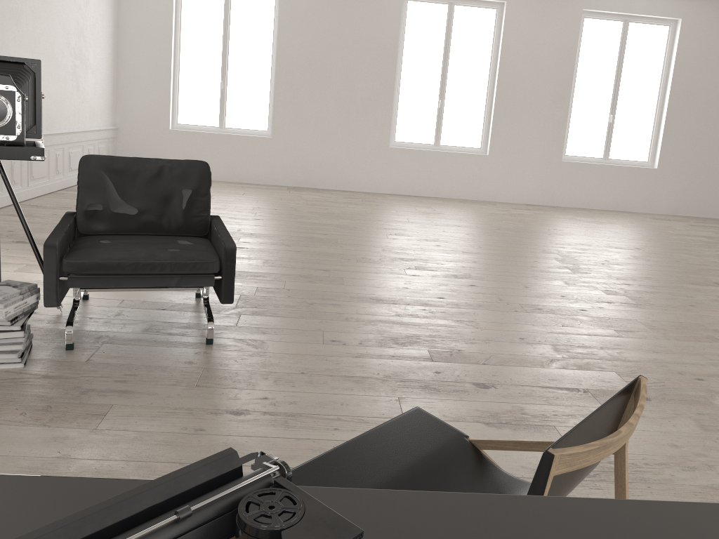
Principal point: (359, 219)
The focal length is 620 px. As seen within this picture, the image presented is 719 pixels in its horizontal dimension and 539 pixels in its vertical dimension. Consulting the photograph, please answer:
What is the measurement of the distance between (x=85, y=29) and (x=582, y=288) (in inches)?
300

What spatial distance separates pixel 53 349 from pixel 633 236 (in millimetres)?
7559

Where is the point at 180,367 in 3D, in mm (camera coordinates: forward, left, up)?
(3185, 917, -757)

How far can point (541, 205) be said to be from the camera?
11226mm

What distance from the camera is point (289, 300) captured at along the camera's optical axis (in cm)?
444

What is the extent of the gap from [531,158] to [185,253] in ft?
28.8

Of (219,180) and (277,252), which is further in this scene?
(219,180)

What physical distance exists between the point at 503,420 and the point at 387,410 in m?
0.55

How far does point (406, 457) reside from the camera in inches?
70.2

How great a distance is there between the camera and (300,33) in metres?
10.5

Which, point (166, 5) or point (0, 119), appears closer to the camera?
point (0, 119)

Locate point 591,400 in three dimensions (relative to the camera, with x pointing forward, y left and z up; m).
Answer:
(3.21, -1.20, -0.93)

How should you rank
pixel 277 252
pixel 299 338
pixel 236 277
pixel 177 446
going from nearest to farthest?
pixel 177 446 < pixel 299 338 < pixel 236 277 < pixel 277 252

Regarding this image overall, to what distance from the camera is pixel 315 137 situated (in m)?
10.8

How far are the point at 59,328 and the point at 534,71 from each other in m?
9.28

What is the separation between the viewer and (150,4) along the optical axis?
1028cm

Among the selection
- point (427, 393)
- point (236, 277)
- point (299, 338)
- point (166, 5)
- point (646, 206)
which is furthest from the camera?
point (646, 206)

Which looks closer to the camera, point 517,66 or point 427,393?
point 427,393

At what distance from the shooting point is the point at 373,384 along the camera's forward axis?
3179mm

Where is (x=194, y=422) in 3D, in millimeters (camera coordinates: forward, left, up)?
(2657, 708, -866)

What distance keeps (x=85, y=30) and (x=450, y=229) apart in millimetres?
5934

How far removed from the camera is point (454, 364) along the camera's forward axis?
3.53 meters

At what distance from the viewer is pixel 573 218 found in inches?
388
